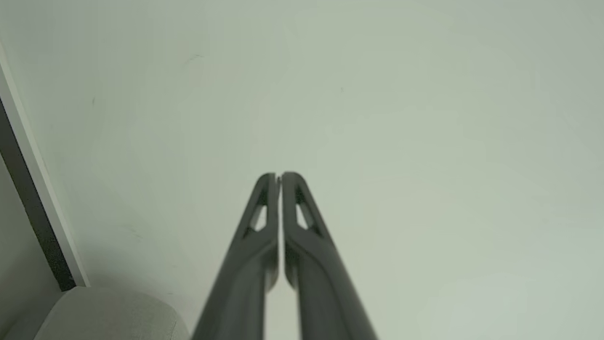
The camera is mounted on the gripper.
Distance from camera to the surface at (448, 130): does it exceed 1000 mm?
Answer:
No.
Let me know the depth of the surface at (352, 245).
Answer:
77.7 cm.
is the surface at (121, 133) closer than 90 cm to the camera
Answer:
Yes.
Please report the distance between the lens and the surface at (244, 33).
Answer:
52.9 cm.
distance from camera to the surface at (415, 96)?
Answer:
60.4 cm.
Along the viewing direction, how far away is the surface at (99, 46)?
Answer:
52.0 cm.
